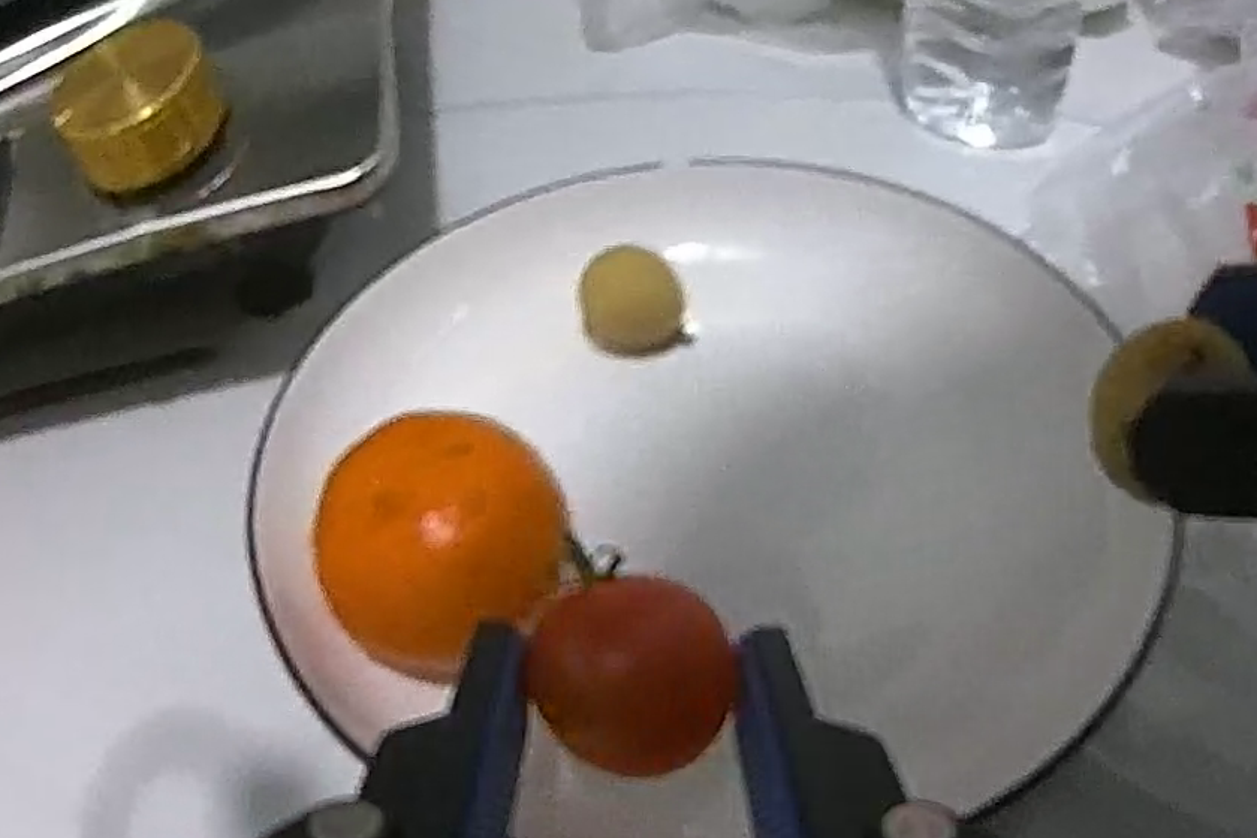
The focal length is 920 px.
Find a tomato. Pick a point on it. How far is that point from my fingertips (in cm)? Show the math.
Where the fingertips would meet: at (621, 665), depth ≈ 13.1 cm
Tomato: at (632, 674), depth ≈ 11.0 cm
Forward = object depth - fingertip depth = 11.0 - 13.1 = -2.1 cm
Right of the fingertips ≈ 0.1 cm
Down from the fingertips ≈ -0.4 cm
Distance = sqrt(forward^2 + right^2 + down^2) = sqrt((-2.1)^2 + 0.1^2 + (-0.4)^2) = 2.1 cm
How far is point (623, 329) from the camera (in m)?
0.21
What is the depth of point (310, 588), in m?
0.15
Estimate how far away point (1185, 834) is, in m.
0.13
